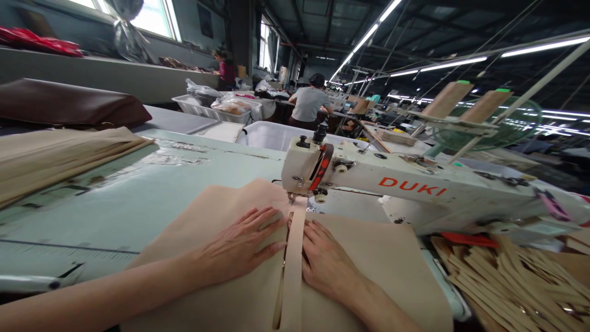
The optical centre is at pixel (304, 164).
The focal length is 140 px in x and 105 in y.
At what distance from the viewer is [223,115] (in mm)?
1291

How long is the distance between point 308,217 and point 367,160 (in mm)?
220

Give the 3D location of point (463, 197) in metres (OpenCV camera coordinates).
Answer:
(0.259, 0.071, 0.233)

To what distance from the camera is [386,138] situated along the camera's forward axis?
1.25 metres

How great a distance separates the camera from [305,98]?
1.58 meters

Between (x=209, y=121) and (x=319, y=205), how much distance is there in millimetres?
847

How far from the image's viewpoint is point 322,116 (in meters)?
2.19

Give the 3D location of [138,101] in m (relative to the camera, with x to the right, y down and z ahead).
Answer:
(-0.649, -0.327, 0.553)

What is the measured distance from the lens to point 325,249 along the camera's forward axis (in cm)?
23.0

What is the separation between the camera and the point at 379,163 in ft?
0.70

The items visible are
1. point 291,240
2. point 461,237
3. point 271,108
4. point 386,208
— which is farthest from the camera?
point 271,108

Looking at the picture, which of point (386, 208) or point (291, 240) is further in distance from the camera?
point (386, 208)

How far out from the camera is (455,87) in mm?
330

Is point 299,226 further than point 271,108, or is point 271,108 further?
point 271,108

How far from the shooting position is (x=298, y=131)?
1.20 m

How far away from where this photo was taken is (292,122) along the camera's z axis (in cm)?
182.4

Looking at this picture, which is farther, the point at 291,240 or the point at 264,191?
the point at 264,191

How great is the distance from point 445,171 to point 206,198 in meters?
0.46

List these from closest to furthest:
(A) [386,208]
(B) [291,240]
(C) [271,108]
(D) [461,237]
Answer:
(B) [291,240] < (D) [461,237] < (A) [386,208] < (C) [271,108]

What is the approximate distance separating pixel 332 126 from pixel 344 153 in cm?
228.8

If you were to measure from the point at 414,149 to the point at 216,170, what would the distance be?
1585mm

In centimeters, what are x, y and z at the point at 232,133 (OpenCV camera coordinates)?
(-36.6, -21.1, 71.7)

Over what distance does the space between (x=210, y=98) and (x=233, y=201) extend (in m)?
1.48
